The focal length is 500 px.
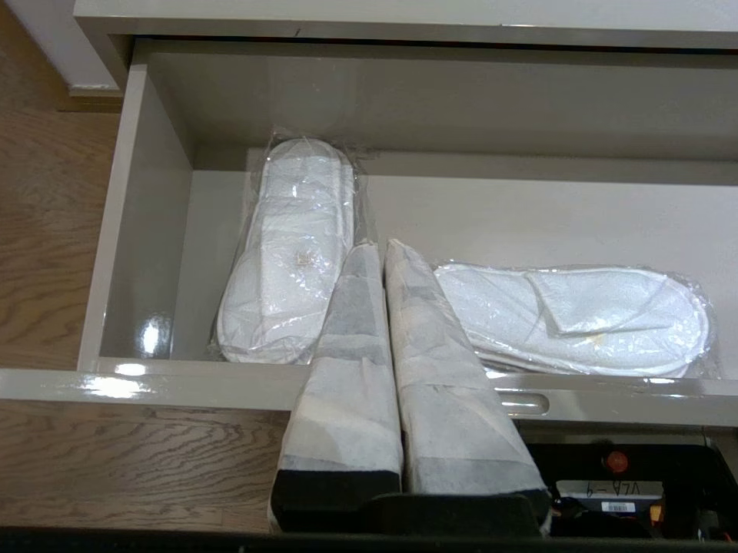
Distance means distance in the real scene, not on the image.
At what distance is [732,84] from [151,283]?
576 mm

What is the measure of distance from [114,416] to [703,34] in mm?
996

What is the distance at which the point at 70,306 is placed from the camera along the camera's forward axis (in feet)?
3.151

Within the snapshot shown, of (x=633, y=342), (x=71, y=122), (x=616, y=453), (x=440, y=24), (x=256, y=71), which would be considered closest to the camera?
(x=440, y=24)

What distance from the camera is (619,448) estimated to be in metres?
0.666

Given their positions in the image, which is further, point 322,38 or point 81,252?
point 81,252

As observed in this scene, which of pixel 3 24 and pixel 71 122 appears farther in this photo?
pixel 71 122

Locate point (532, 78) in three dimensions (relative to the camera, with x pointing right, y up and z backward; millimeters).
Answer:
(147, 179, -463)

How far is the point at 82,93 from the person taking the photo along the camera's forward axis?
1051 millimetres

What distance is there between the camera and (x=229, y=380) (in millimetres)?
381

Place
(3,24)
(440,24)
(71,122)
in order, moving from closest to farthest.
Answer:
(440,24) → (3,24) → (71,122)

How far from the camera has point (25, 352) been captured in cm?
93.3

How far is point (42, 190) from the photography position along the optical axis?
1.031 meters

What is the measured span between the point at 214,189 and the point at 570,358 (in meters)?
0.443

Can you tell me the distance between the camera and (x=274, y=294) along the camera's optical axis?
0.475m

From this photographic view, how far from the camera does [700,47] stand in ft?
1.373

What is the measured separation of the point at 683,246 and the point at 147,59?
603mm

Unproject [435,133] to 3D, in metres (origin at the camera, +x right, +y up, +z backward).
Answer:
(0.074, 0.160, -0.567)

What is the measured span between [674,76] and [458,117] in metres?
0.191

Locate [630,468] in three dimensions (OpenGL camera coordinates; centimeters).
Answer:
(33.8, -24.9, -66.1)

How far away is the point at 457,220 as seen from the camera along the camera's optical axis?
59.4cm

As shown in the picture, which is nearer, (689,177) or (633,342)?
(633,342)

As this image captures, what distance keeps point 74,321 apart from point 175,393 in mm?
703
